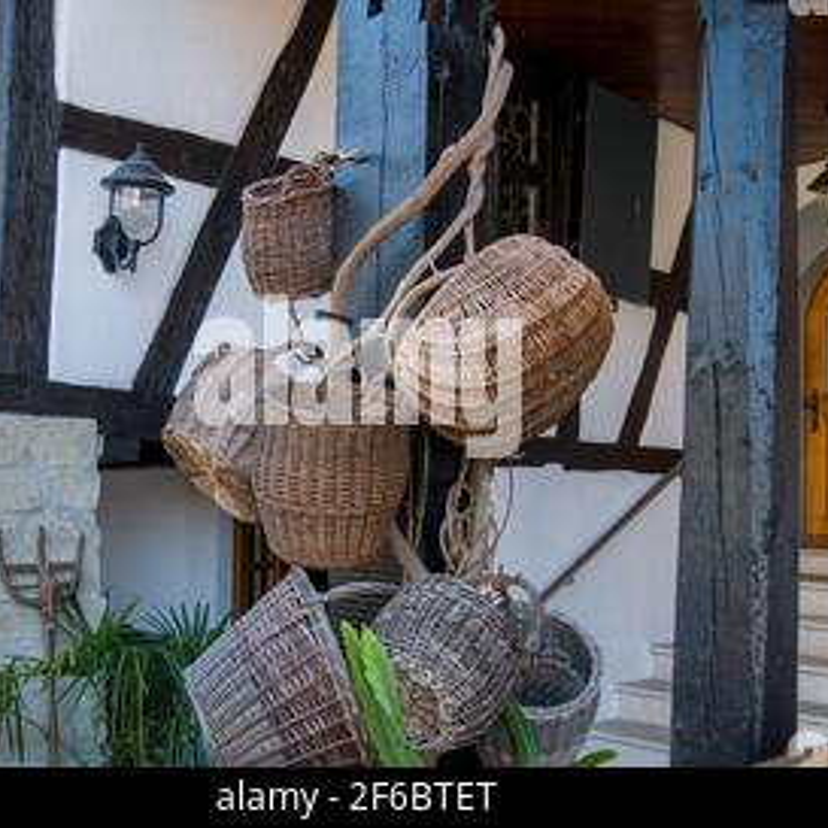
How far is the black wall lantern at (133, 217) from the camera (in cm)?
332.4
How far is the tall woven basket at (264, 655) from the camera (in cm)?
143.0
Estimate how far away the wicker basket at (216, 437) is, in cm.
173.9
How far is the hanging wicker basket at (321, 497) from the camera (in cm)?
160.6
